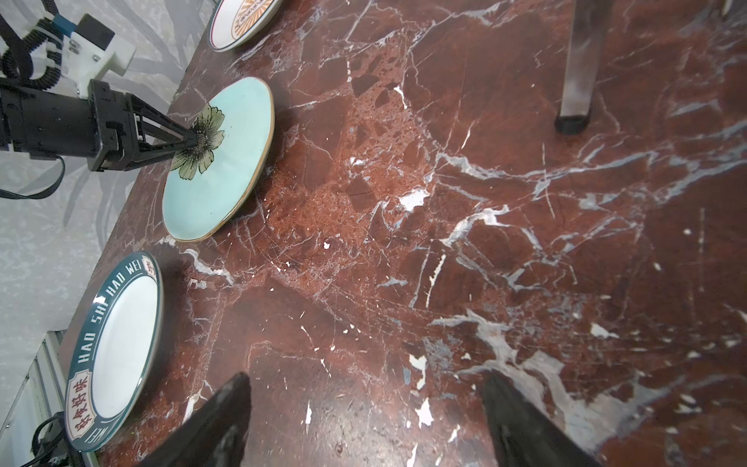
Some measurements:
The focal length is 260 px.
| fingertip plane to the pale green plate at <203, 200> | 24.1 cm |
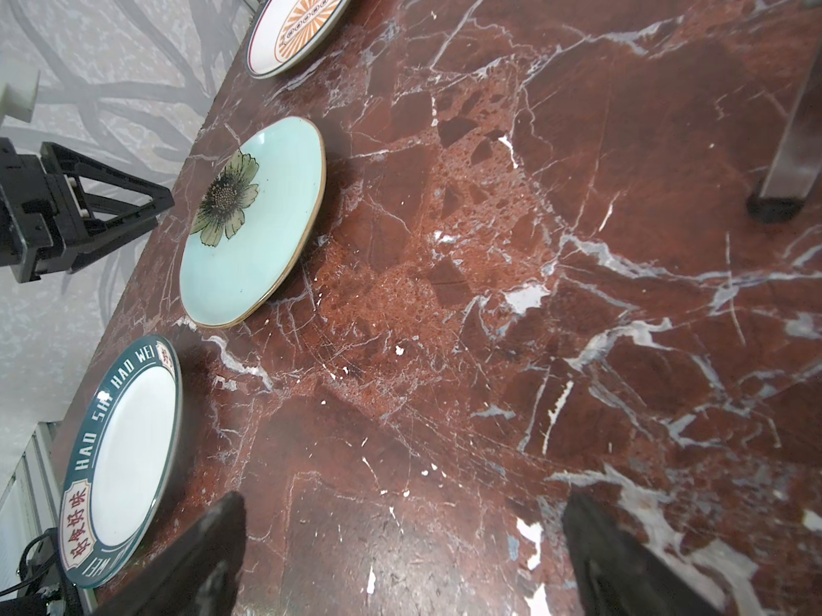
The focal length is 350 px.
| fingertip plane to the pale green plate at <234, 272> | 24.3 cm |
